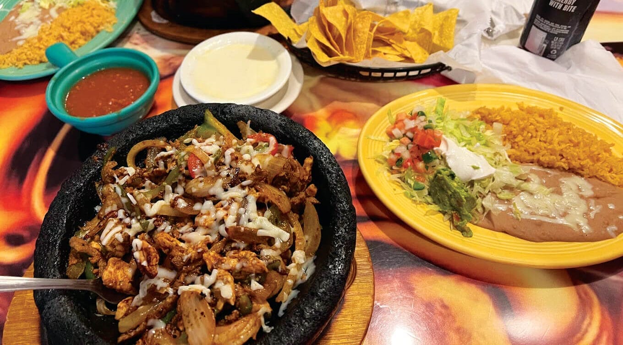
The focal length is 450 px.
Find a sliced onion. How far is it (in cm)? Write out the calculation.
Location: (311, 229)
Opposite edges: (308, 198), (312, 256)
Apparent size = sqrt((312 - 308)**2 + (256 - 198)**2) = 58 px
Physical size ~ 4.1 cm
Distance = focal length * physical size / apparent size = 450 * 4.1 / 58 = 31.8 cm
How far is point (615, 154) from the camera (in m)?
0.437
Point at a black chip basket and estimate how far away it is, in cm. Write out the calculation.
Location: (368, 71)
Opposite edges: (290, 51), (448, 69)
Apparent size = sqrt((448 - 290)**2 + (69 - 51)**2) = 159 px
Physical size ~ 19.0 cm
Distance = focal length * physical size / apparent size = 450 * 19.0 / 159 = 53.8 cm
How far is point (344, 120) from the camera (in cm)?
50.2
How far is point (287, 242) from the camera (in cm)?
30.8
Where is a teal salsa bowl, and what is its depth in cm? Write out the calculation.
Location: (90, 67)
Opposite edges: (50, 80), (155, 91)
Apparent size = sqrt((155 - 50)**2 + (91 - 80)**2) = 106 px
Physical size ~ 11.2 cm
Distance = focal length * physical size / apparent size = 450 * 11.2 / 106 = 47.5 cm
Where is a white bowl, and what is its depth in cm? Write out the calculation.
Location: (267, 103)
Opposite edges: (174, 95), (302, 86)
Apparent size = sqrt((302 - 174)**2 + (95 - 86)**2) = 128 px
Physical size ~ 14.2 cm
Distance = focal length * physical size / apparent size = 450 * 14.2 / 128 = 49.9 cm
